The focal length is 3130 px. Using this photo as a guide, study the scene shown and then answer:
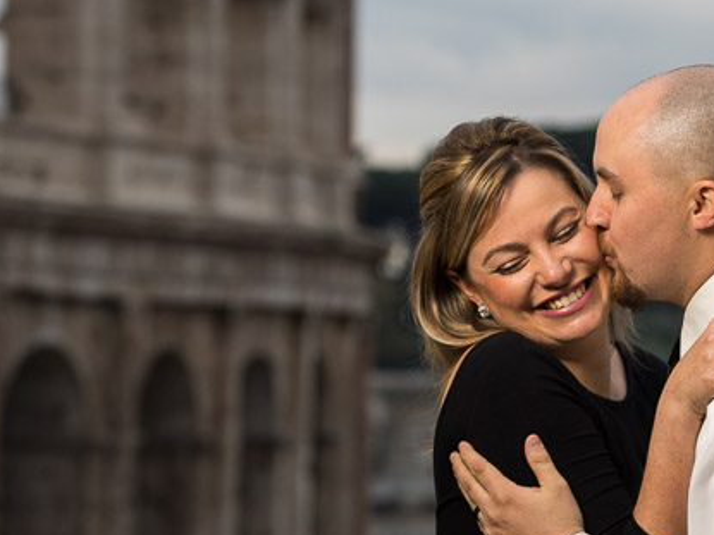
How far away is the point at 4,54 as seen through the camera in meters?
30.3

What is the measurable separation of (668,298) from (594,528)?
49 centimetres

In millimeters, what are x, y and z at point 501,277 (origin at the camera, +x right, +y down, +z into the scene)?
(275, 20, 5943)

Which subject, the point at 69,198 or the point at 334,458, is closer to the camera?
the point at 69,198

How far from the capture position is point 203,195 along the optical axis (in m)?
31.3

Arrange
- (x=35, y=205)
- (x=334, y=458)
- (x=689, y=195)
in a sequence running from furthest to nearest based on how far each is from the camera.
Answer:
(x=334, y=458) → (x=35, y=205) → (x=689, y=195)

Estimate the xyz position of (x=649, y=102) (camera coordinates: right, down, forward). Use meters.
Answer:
(0.52, -0.29, 5.52)

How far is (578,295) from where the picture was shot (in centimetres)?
588

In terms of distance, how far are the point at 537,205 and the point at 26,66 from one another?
79.9 feet

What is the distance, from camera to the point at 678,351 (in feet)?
19.6

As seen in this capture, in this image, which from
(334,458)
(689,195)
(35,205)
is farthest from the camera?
(334,458)

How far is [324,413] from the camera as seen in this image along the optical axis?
34991 millimetres

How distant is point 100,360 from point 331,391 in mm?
5358

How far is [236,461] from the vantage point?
32.2m

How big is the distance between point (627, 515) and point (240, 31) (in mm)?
28412

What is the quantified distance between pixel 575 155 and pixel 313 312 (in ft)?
89.3

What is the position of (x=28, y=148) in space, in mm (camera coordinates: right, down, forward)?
(-3019, -1091, 28870)

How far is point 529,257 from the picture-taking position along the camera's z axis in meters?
5.93

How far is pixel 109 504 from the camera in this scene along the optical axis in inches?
1181

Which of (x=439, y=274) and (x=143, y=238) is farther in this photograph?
(x=143, y=238)

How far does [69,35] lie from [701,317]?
2474 centimetres

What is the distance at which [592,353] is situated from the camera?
5.94 m

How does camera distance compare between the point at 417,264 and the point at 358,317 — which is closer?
the point at 417,264
